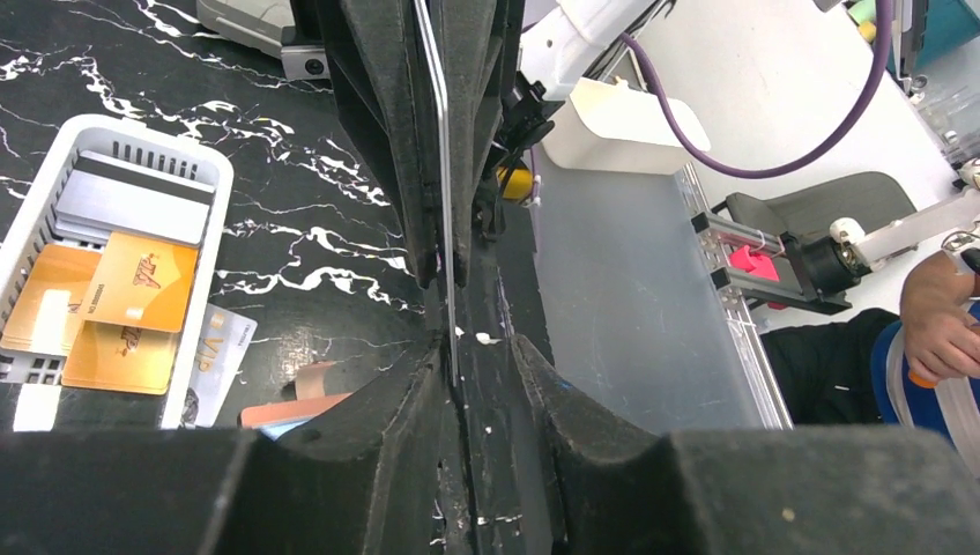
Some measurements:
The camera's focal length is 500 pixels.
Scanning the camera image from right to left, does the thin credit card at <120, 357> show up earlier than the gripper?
no
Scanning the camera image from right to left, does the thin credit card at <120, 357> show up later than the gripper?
yes
